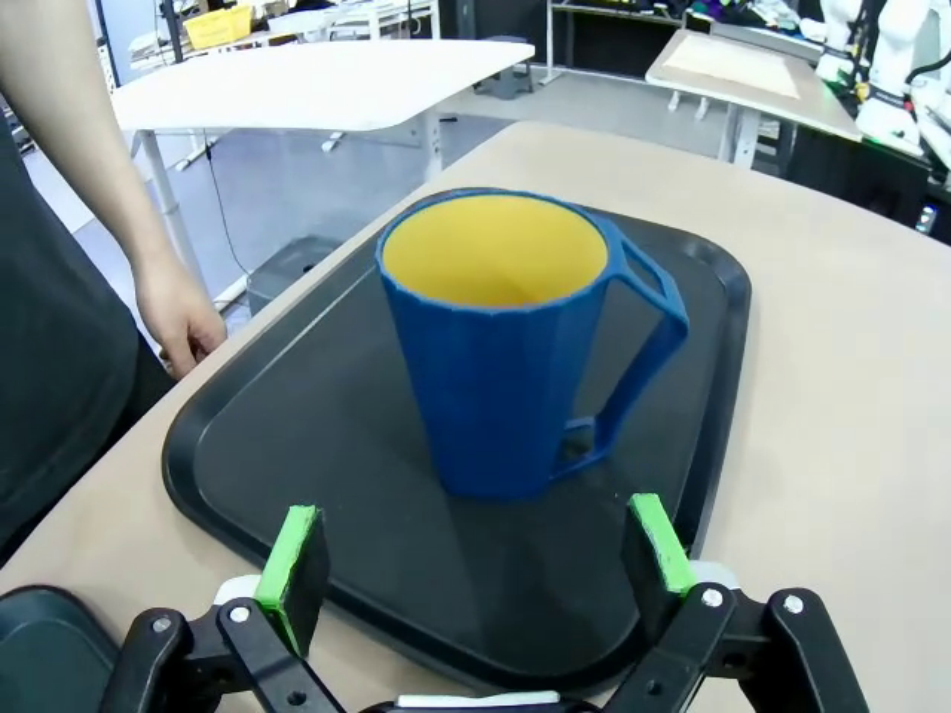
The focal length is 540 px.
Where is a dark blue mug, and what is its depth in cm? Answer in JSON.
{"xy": [497, 275], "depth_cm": 21.6}
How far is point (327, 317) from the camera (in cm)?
33.5
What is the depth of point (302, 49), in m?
1.15
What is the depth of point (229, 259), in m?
2.03
